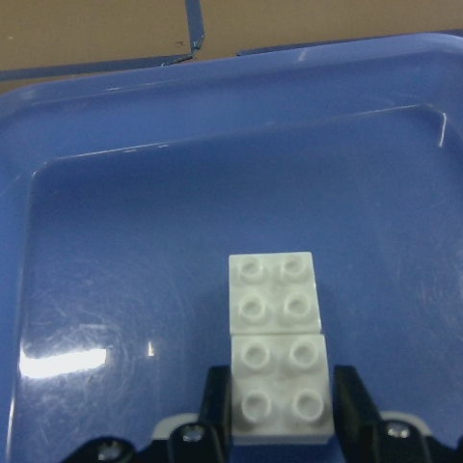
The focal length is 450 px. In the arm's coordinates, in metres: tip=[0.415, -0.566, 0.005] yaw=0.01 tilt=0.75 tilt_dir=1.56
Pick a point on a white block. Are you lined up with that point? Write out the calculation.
White block: pixel (272, 289)
Where the gripper would land if lowered straight down: (280, 393)
Error right in the picture ~ -0.002 m
Error up in the picture ~ 0.032 m
Picture right, in the arm's axes = (cos(yaw), sin(yaw)) = (cos(0.01), sin(0.01)) = (1.000, 0.010)
Picture up, in the arm's axes = (-sin(yaw), cos(yaw)) = (-0.010, 1.000)
Move = error right * picture right + error up * picture up = -0.002 * (1.000, 0.010) + 0.032 * (-0.010, 1.000) = (-0.002, 0.032) m
New position = tip + move = (0.415, -0.566) + (-0.002, 0.032) = (0.413, -0.534) m
Distance to move = sqrt((-0.002)**2 + 0.032**2) = 0.032 m
Lined up (within 0.02 m)? 0.032 >= 0.02, so no
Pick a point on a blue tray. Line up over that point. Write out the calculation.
Blue tray: pixel (98, 200)
Where the gripper would land if lowered straight down: (280, 393)
Error right in the picture ~ -0.081 m
Error up in the picture ~ 0.092 m
Picture right, in the arm's axes = (cos(yaw), sin(yaw)) = (cos(0.01), sin(0.01)) = (1.000, 0.010)
Picture up, in the arm's axes = (-sin(yaw), cos(yaw)) = (-0.010, 1.000)
Move = error right * picture right + error up * picture up = -0.081 * (1.000, 0.010) + 0.092 * (-0.010, 1.000) = (-0.082, 0.091) m
New position = tip + move = (0.415, -0.566) + (-0.082, 0.091) = (0.333, -0.475) m
Distance to move = sqrt((-0.082)**2 + 0.091**2) = 0.122 m
Lined up to begin with (within 0.02 m)? 0.122 >= 0.02, so no
